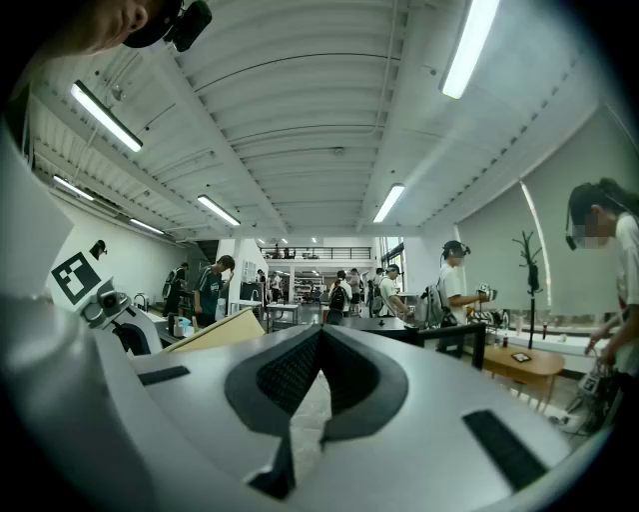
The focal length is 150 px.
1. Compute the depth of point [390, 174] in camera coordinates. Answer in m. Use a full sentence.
The z-distance from the camera to point [390, 174] is 1.98 metres.
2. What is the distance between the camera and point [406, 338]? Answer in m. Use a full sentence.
The estimated depth of point [406, 338] from the camera is 0.60 metres.
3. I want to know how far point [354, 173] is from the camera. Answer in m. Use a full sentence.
The camera depth at point [354, 173] is 2.03 metres.
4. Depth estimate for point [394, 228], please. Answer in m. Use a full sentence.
Relative to the camera, point [394, 228] sits at a depth of 3.81 metres.
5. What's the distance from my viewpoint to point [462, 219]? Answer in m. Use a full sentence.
The camera is separated from point [462, 219] by 2.34 metres.
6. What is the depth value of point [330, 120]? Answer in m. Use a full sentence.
Point [330, 120] sits 1.25 metres from the camera.
